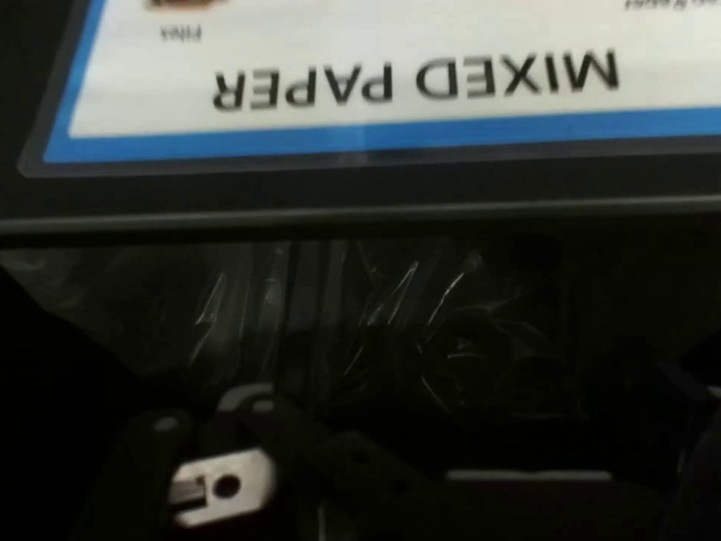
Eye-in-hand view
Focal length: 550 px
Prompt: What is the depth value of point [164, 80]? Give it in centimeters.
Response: It's roughly 21.4 cm from the lens.

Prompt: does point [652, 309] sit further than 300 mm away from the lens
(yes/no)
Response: Yes

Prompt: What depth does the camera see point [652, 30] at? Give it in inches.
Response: I'd say 8.0 in.

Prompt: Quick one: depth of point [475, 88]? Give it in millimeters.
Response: Around 199 mm.

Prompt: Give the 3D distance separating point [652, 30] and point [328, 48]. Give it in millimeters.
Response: I get 120 mm.

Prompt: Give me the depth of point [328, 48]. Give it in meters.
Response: Approximately 0.213 m.

